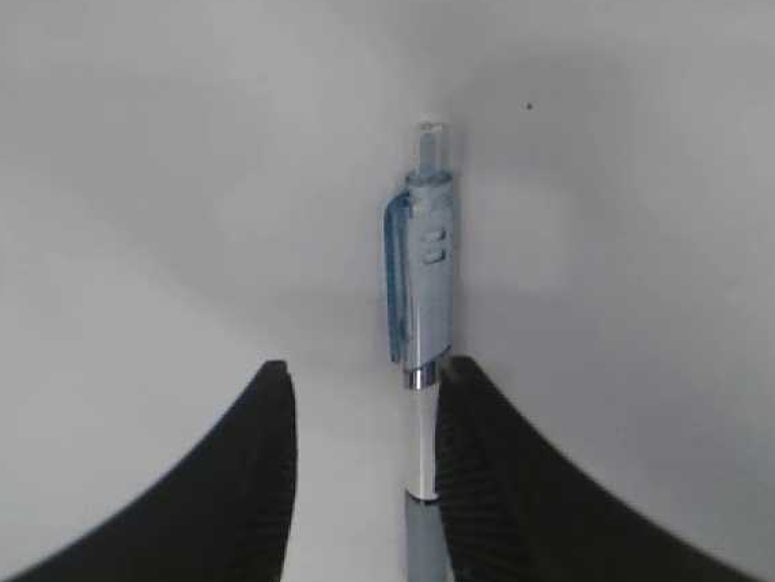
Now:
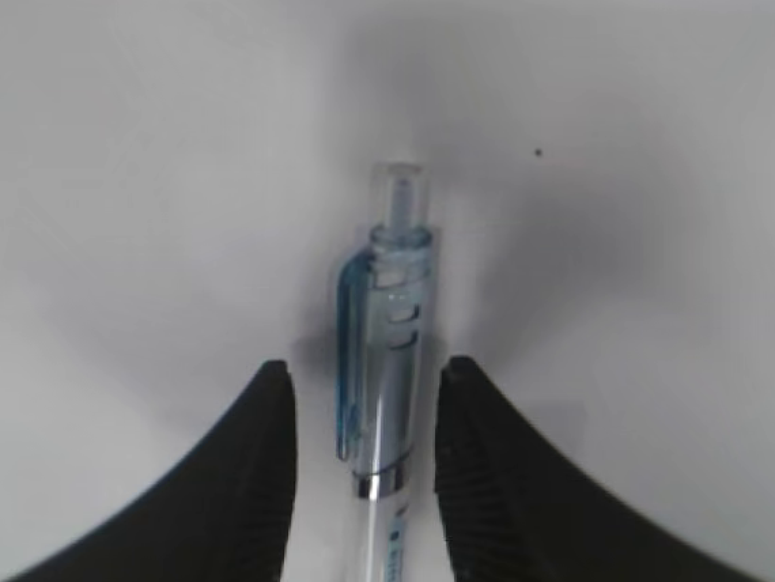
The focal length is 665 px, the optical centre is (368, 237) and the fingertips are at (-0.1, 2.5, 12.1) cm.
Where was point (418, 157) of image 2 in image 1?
[440, 116]
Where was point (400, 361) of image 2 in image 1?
[434, 274]
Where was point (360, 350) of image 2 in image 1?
[404, 270]
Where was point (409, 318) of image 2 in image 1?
[438, 239]
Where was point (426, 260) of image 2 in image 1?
[449, 193]
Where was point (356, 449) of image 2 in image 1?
[405, 352]
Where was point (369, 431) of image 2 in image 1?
[413, 334]
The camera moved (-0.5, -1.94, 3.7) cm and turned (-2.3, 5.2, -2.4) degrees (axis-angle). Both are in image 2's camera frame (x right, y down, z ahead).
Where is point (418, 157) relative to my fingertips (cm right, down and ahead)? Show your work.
Same point in image 1: (440, 116)
Lens distortion: small
Without the rotation = (440, 116) rotated by (2.3, -5.2, 2.4) degrees = (385, 91)
Shift in y = 91 - 157 = -66 px
Pixels from centre = 91 - 237 = -146 px
Depth = (focal length · move down - pixels from centre · move ahead) / shift = (665 · (-1.94) - (-146) · 3.7) / (-66) = (-1290.1 - (-540.2)) / (-66) = -749.9 / (-66) = 11.4 cm
Right of the camera = (x - centre x) · depth / focal length = (418 - 368) · 11.4 / 665 = 0.9 cm
Down from the camera = (y - centre y) · depth / focal length = (157 - 237) · 11.4 / 665 = -1.4 cm
Offset = (right, down, depth) - fingertips = (0.9, -1.4, 11.4) - (-0.1, 2.5, 12.1) = (1.0, -3.9, -0.7) cm
Would closing now pinch that exact spot? no
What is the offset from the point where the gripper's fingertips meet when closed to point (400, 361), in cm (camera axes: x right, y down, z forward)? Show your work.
Same point in image 1: (434, 274)
Lens distortion: small
Without the rotation = (434, 274) rotated by (2.3, -5.2, 2.4) degrees = (372, 249)
Shift in y = 249 - 361 = -112 px
Pixels from centre = 249 - 237 = 12 px
Depth = (focal length · move down - pixels from centre · move ahead) / shift = (665 · (-1.94) - 12 · 3.7) / (-112) = (-1290.1 - 44.4) / (-112) = -1334.5 / (-112) = 11.9 cm
Right of the camera = (x - centre x) · depth / focal length = (400 - 368) · 11.9 / 665 = 0.6 cm
Down from the camera = (y - centre y) · depth / focal length = (361 - 237) · 11.9 / 665 = 2.2 cm
Offset = (right, down, depth) - fingertips = (0.6, 2.2, 11.9) - (-0.1, 2.5, 12.1) = (0.7, -0.3, -0.2) cm
Would closing now pinch that exact spot? yes
